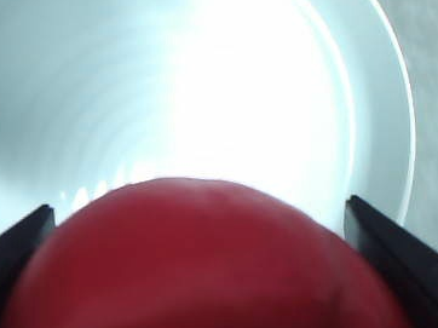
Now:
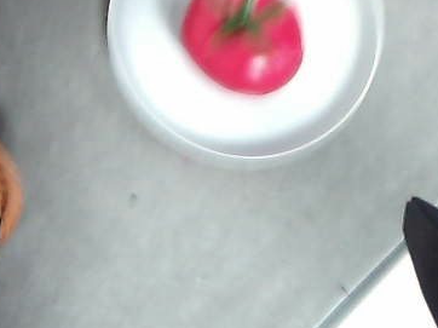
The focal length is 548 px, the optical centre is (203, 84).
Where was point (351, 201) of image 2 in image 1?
out of view
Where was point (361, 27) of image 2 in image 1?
[370, 126]
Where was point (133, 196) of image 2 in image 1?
out of view
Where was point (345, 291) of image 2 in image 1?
out of view
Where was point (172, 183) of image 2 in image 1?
out of view
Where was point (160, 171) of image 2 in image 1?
out of view
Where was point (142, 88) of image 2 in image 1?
out of view
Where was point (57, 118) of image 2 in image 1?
out of view
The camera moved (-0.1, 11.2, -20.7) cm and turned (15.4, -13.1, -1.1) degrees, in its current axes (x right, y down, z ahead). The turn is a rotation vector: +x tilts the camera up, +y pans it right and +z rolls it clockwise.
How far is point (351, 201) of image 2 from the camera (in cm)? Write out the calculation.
Match in image 1: out of view, so can't triangulate
Depth by eye ≈ 39.4 cm
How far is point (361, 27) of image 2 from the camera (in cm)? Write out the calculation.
Match in image 1: (370, 126)
Lens distortion: small
Corrected for the turn = (370, 126) rotated by (-15.4, 13.1, 1.1) degrees = (535, 301)
Disparity in y = 301 - 27 = 274 px
Pixels from centre = 301 - 84 = 217 px
Depth = (focal length * move down - pixels from centre * move ahead) / disparity = (548 * 11.2 - 217 * (-20.7)) / 274 = (6137.6 - (-4491.9)) / 274 = 10629.5 / 274 = 38.8 cm
